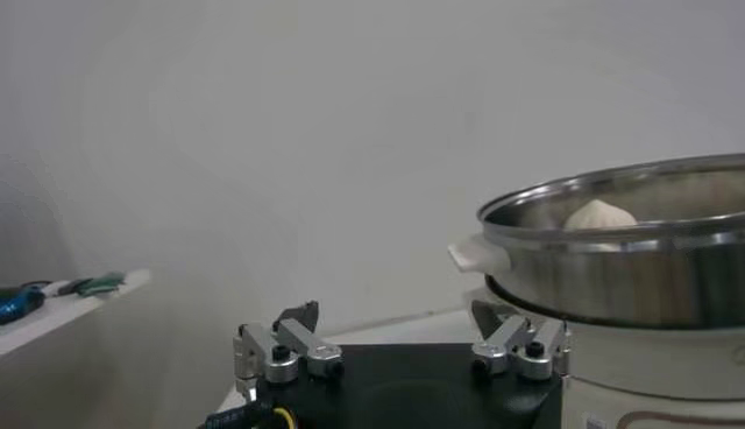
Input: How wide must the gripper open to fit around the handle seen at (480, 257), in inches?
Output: 2.2 in
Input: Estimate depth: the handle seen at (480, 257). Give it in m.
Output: 0.349 m
